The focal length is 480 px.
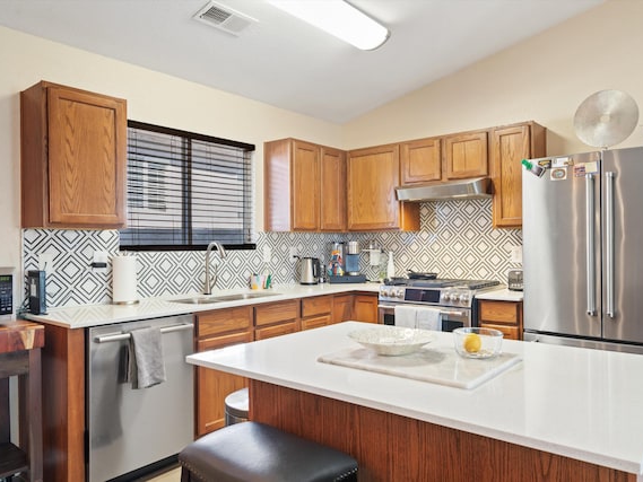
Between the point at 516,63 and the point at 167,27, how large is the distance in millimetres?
2800

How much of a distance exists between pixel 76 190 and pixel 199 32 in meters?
1.32

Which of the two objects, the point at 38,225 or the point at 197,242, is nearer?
the point at 38,225

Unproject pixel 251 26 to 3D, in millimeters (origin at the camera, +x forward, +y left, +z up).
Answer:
(3228, 471, 1446)

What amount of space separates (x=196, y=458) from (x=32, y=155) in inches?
84.7

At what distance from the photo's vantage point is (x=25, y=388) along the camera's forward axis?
2587 millimetres

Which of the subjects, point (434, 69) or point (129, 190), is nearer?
point (129, 190)

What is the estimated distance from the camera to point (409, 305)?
385 centimetres

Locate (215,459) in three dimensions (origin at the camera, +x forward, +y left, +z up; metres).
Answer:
(1.43, 0.32, -0.65)

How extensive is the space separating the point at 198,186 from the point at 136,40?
3.91 ft

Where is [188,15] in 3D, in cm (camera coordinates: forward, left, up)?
(299, 83, 141)

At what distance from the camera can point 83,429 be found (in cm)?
251

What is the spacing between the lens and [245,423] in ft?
5.51

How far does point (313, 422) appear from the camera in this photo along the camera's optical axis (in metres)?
1.68

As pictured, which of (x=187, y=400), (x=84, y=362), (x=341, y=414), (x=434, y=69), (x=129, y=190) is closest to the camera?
(x=341, y=414)

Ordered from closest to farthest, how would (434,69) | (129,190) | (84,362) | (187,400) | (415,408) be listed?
(415,408), (84,362), (187,400), (129,190), (434,69)

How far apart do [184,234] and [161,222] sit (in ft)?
0.72

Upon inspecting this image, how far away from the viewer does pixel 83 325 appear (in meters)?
2.47

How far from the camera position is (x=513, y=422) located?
3.59 ft

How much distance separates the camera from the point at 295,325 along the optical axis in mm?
3767

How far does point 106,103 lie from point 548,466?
2.89 meters

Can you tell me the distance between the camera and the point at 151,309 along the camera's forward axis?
114 inches

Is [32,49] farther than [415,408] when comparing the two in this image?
Yes
